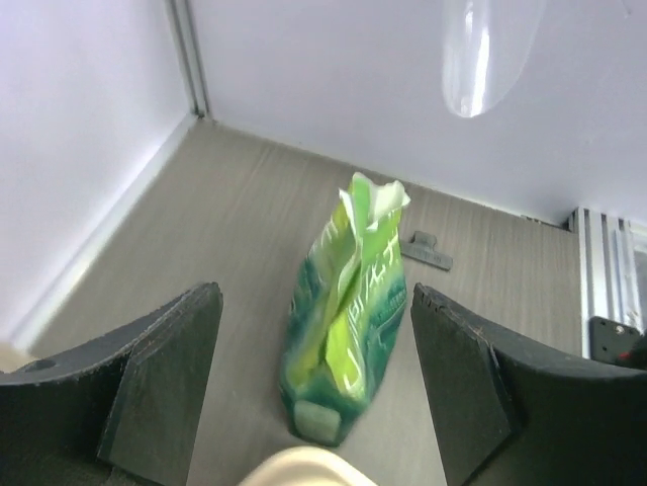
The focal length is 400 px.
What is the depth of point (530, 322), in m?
0.576
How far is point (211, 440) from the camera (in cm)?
46.2
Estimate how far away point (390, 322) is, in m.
0.447
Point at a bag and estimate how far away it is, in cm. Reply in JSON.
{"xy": [349, 301], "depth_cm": 33.0}
